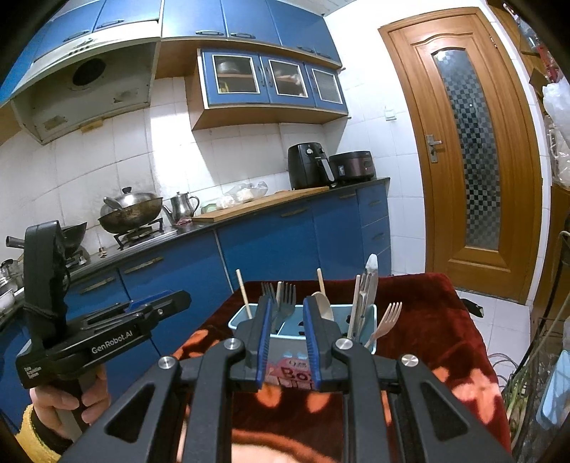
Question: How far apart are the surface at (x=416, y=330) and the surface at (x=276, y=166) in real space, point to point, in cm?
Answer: 137.7

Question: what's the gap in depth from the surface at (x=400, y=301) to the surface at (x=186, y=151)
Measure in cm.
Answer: 68.6

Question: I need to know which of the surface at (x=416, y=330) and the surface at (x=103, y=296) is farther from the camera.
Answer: surface at (x=103, y=296)

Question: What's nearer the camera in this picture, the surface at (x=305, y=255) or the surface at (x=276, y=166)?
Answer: surface at (x=305, y=255)

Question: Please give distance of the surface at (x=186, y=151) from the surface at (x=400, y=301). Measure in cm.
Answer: 125.7

